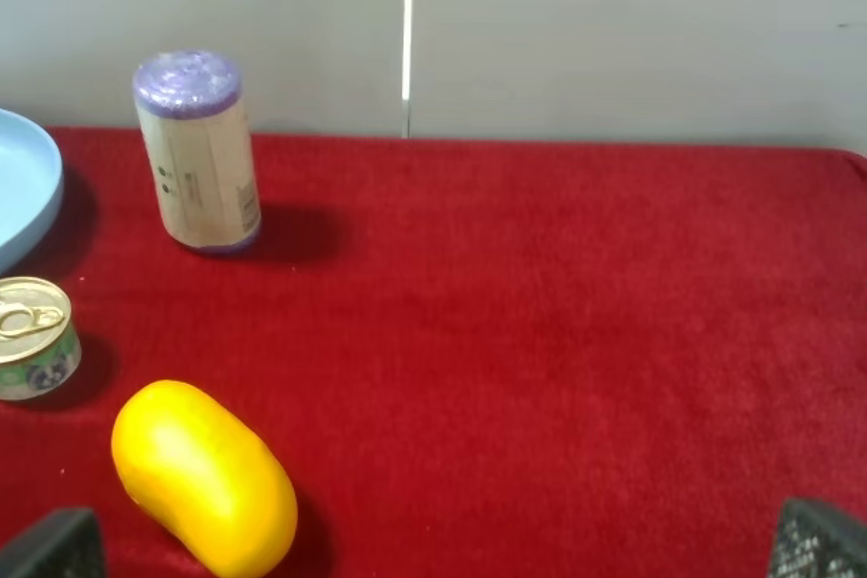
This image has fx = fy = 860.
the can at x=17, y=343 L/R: left
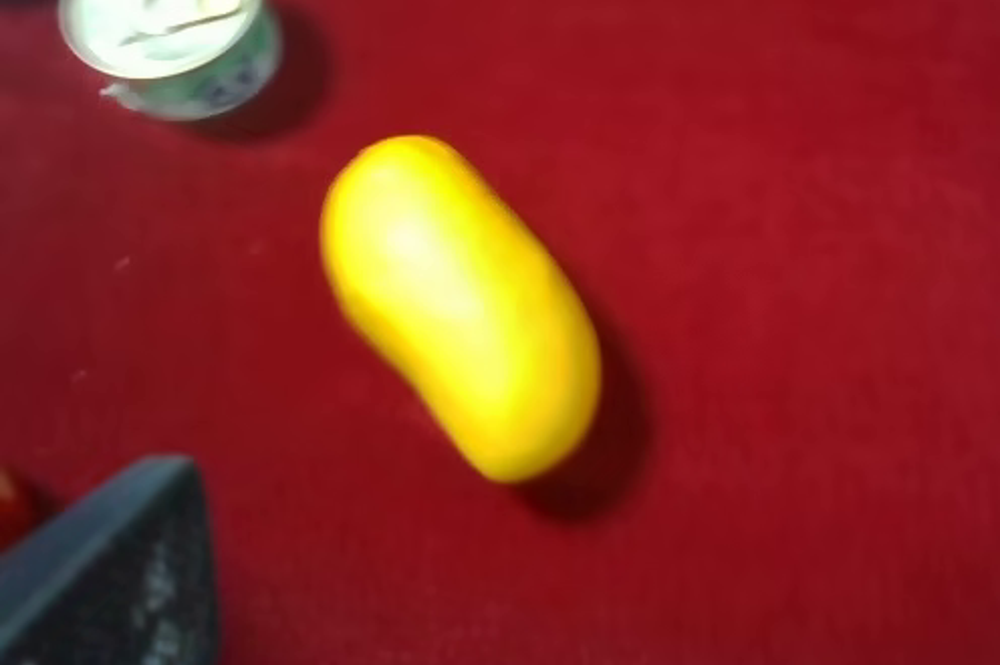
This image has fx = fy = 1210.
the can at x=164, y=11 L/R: left
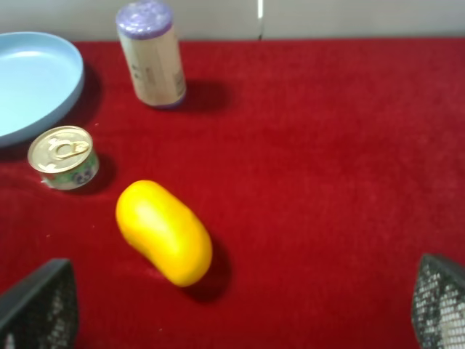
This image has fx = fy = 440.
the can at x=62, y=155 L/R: left
